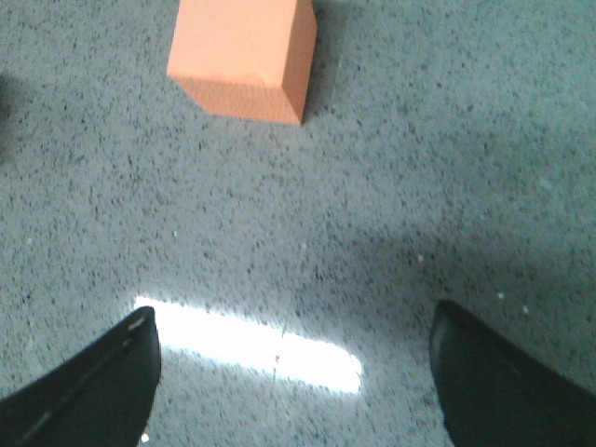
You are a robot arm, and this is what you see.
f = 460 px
Who's closer to the camera, the point at (195, 71) or the point at (371, 68)? Answer in JSON. -> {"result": "point at (195, 71)"}
Estimate depth: the point at (563, 353). (Unit: centimeters) Answer in JSON. -> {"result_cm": 23.9}
the depth at the point at (361, 417)? (Unit: centimeters) Answer in JSON. -> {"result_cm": 25.1}
What is the depth value of the point at (16, 183)? (Unit: centimeters) Answer in JSON. -> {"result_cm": 30.4}
how far is the point at (282, 228) from the point at (563, 353) in real life
(Unit: centimeters) Answer in JSON. -> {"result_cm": 16.2}
Looking at this photo, what's the depth of the point at (282, 228)? (Unit: centimeters) Answer in JSON. -> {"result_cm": 27.1}
Give the depth of the point at (46, 325) relative to the camera. (Unit: centimeters) Answer in JSON. -> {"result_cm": 28.9}
